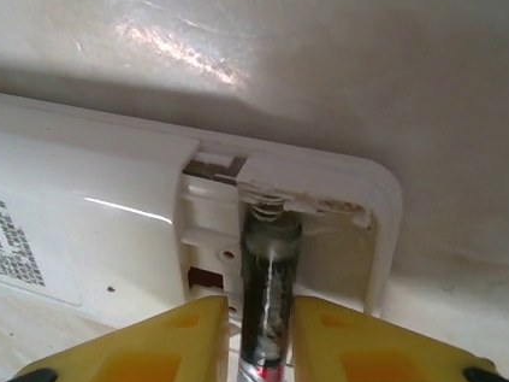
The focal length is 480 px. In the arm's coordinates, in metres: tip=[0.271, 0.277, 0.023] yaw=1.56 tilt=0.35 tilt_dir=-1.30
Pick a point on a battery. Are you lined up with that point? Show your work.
Battery: at (267, 311)
Spot straight below the gripper: (260, 319)
Error right in the image ≈ 0.002 m
Error up in the image ≈ 0.007 m
Image right, in the arm's axes = (cos(yaw), sin(yaw)) = (cos(1.56), sin(1.56)) = (0.011, 1.000)
Image up, in the arm's axes = (-sin(yaw), cos(yaw)) = (-1.000, 0.011)
Move = error right × image right + error up × image up = 0.002 × (0.011, 1.000) + 0.007 × (-1.000, 0.011) = (-0.007, 0.002) m
Target = tip + move = (0.271, 0.277) + (-0.007, 0.002) = (0.264, 0.279) m
Distance to move = √((-0.007)² + 0.002²) = 0.007 m
Lined up (within 0.02 m)? 0.007 < 0.02, so yes
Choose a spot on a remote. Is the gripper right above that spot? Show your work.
Remote: at (53, 207)
Spot straight below the gripper: (260, 319)
Error right in the image ≈ -0.040 m
Error up in the image ≈ 0.022 m
Image right, in the arm's axes = (cos(yaw), sin(yaw)) = (cos(1.56), sin(1.56)) = (0.011, 1.000)
Image up, in the arm's axes = (-sin(yaw), cos(yaw)) = (-1.000, 0.011)
Move = error right × image right + error up × image up = -0.040 × (0.011, 1.000) + 0.022 × (-1.000, 0.011) = (-0.022, -0.040) m
Target = tip + move = (0.271, 0.277) + (-0.022, -0.040) = (0.249, 0.237) m
Distance to move = √((-0.022)² + (-0.040)²) = 0.046 m
Lined up (within 0.02 m)? 0.046 ≥ 0.02, so no
